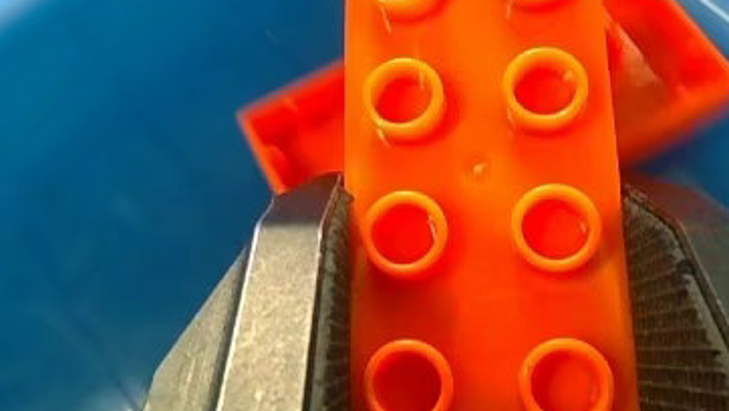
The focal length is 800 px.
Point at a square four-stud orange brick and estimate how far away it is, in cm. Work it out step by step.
Location: (494, 351)
Endpoints: (355, 199), (618, 190)
Size in pixels = sqrt((618 - 355)^2 + (199 - 190)^2) = 263 px
Physical size: about 2.8 cm
Depth = focal length * physical size / size in pixels = 800 * 2.8 / 263 = 8.5 cm
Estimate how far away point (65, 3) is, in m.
0.136
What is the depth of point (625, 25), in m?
0.109
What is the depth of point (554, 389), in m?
0.079
